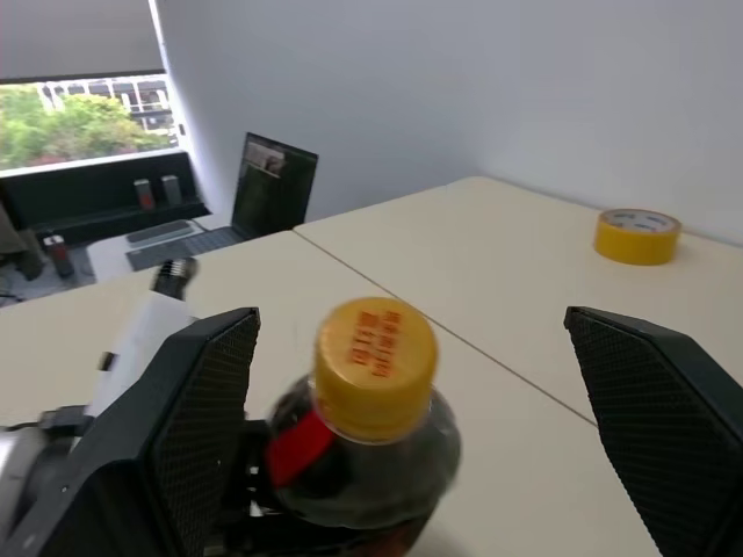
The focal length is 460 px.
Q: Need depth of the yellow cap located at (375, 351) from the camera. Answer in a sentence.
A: The yellow cap located at (375, 351) lies at roughly 3.7 inches from the camera.
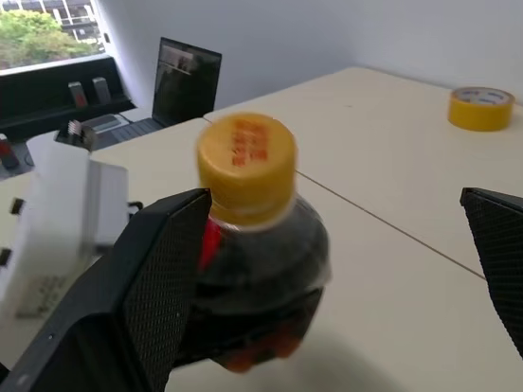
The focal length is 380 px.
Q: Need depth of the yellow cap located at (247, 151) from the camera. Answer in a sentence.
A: The yellow cap located at (247, 151) lies at roughly 4.1 inches from the camera.
